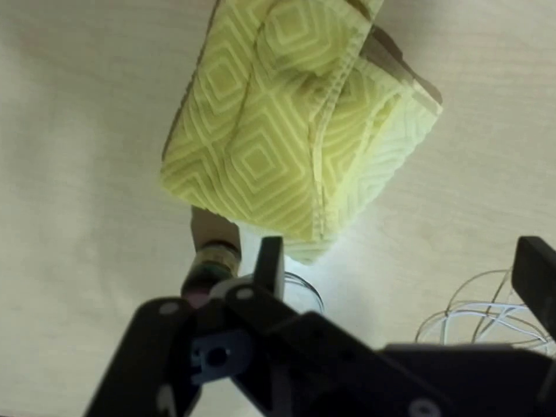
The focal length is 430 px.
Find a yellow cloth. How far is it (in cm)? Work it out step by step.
Location: (307, 117)
Opposite edges: (201, 57), (401, 162)
Size in the image = sqrt((401 - 201)^2 + (162 - 57)^2) = 226 px
Physical size ≈ 19.6 cm
Distance = focal length * physical size / size in the image = 430 * 19.6 / 226 = 37.3 cm
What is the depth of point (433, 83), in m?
0.383
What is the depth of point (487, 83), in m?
0.383
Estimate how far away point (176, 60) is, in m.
0.369
